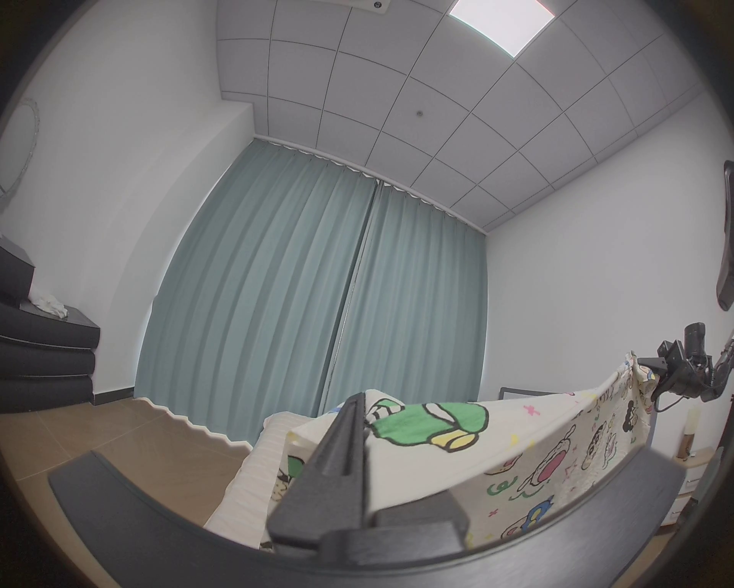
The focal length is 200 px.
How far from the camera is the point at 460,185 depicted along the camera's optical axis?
1996mm

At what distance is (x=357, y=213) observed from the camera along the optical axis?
1.961 meters

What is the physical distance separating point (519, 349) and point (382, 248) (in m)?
1.735

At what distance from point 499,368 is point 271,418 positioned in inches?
85.27

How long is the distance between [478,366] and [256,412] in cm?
227.6

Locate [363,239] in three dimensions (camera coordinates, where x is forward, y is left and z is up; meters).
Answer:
(1.902, 0.025, 0.529)

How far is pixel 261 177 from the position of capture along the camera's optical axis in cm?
171.8

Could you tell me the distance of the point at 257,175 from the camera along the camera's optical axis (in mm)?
1711

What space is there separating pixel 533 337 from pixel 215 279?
114.96 inches

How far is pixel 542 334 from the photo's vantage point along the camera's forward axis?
4.736 feet

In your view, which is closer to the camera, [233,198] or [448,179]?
[233,198]

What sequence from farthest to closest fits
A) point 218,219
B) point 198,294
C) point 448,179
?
point 448,179 > point 218,219 > point 198,294

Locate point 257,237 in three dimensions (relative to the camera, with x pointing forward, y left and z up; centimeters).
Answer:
(158.8, 96.9, 50.0)

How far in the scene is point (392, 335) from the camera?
1778 millimetres

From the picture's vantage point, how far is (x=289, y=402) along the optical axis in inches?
54.29

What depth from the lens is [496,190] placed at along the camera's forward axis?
1876mm

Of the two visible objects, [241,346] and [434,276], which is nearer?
[241,346]

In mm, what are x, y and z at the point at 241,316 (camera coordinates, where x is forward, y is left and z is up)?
(1420, 1001, -186)

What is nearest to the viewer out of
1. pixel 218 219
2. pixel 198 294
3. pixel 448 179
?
pixel 198 294

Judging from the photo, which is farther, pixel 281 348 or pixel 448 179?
pixel 448 179

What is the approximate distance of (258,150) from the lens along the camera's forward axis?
1.779 meters

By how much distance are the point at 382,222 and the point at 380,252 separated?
365 mm

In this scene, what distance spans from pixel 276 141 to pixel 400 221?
175.3cm
